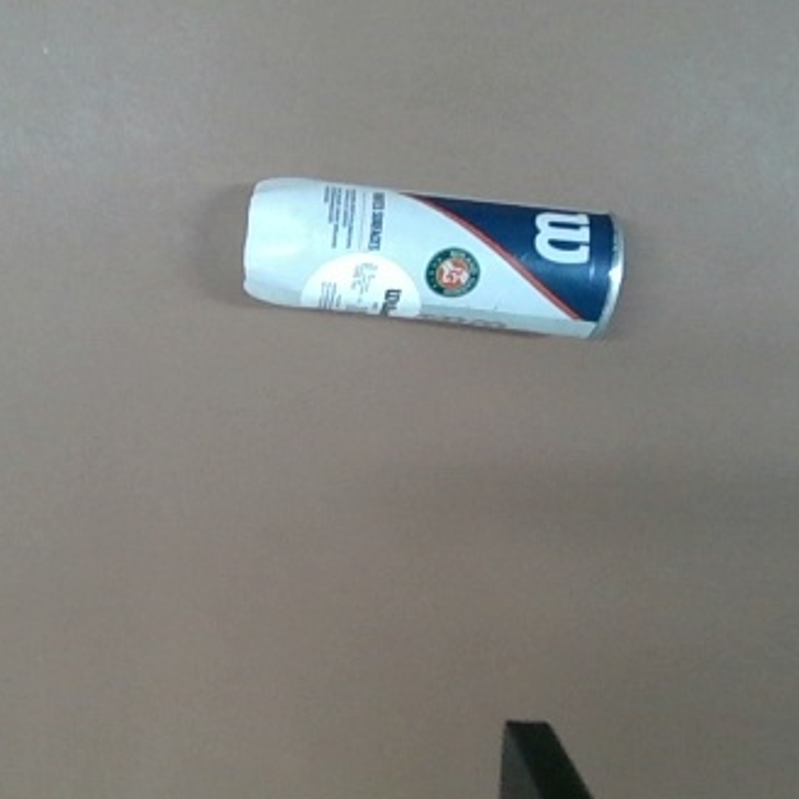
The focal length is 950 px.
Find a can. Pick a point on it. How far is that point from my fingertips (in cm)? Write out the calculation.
Where the fingertips would meet: at (226, 774), depth ≈ 16.4 cm
Can: at (330, 247), depth ≈ 53.2 cm
Ahead = object depth - fingertip depth = 53.2 - 16.4 = 36.8 cm
Right of the fingertips ≈ 3.5 cm
Down from the fingertips ≈ -15.8 cm
Total distance = √(ahead² + right² + down²) = √(36.8² + 3.5² + (-15.8)²) = 40.2 cm
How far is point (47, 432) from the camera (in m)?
0.636
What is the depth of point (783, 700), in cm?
66.3
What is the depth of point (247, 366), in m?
0.622
